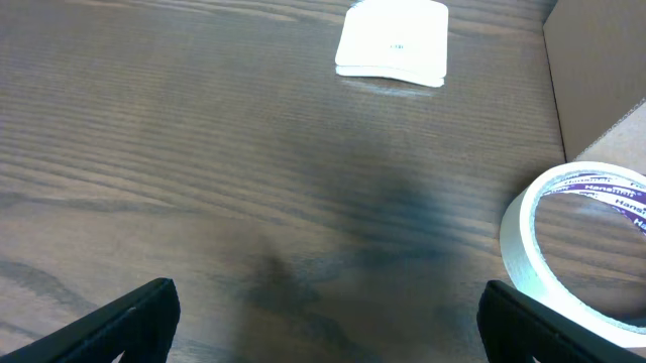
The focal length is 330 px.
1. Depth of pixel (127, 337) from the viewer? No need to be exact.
Roughly 7 cm
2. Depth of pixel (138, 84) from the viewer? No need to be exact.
Roughly 25 cm
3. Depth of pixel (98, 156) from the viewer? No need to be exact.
Roughly 22 cm
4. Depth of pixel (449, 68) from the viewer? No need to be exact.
Roughly 24 cm
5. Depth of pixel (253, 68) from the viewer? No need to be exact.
Roughly 25 cm
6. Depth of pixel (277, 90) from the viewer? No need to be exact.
Roughly 24 cm
